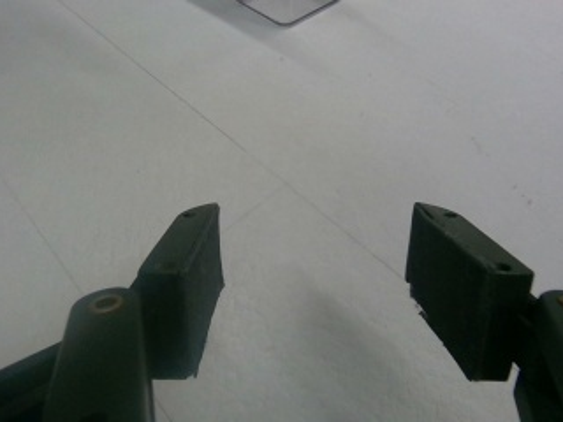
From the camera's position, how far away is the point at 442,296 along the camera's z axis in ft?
0.266

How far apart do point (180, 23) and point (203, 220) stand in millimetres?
205

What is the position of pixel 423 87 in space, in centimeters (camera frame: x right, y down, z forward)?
(8.0, -7.0, 21.4)

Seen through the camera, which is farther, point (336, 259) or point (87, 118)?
point (87, 118)

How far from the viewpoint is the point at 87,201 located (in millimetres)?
169

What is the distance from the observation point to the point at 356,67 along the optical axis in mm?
223

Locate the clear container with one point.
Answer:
[287,7]

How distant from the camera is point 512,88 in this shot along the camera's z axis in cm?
21.4

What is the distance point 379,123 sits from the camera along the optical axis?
197 mm

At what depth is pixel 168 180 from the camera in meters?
0.176

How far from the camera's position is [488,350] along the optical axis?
2.74 inches

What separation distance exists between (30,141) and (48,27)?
10.5 centimetres

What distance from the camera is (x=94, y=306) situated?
6.6 centimetres

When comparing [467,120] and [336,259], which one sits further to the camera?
[467,120]

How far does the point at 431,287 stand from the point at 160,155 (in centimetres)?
14.3

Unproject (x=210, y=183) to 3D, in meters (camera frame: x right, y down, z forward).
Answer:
(-0.033, -0.013, 0.175)

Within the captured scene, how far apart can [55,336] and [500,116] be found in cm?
22.8

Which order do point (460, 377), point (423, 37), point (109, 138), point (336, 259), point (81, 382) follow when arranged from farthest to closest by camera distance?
point (423, 37) > point (109, 138) > point (336, 259) > point (460, 377) > point (81, 382)
